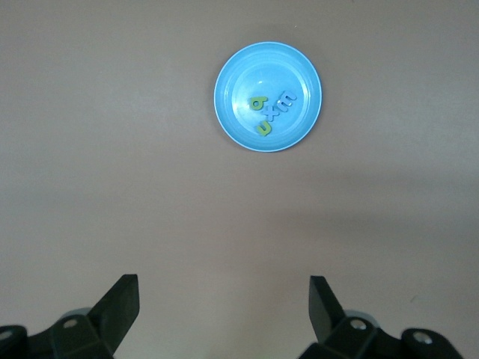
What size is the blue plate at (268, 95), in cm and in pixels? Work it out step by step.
Real size ~ 19.9 cm
Edges: (267, 42), (267, 151)
Size in the image = 151 - 42 = 109 px
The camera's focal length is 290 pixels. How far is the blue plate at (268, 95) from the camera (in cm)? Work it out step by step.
Depth = focal length * real size / size in the image = 290 * 19.9 / 109 = 52.9 cm
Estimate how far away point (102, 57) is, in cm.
57.0
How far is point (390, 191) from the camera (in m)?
0.574
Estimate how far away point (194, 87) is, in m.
0.568
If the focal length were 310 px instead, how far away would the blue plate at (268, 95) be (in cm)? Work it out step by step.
Depth = focal length * real size / size in the image = 310 * 19.9 / 109 = 56.6 cm
